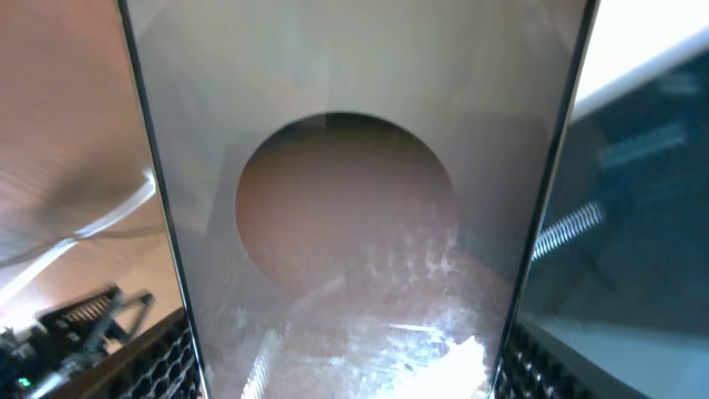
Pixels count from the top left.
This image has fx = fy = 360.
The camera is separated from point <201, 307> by 9 cm.
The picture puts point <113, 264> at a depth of 66 cm.
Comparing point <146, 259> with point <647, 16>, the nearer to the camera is point <647, 16>.
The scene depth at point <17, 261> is 55 cm.
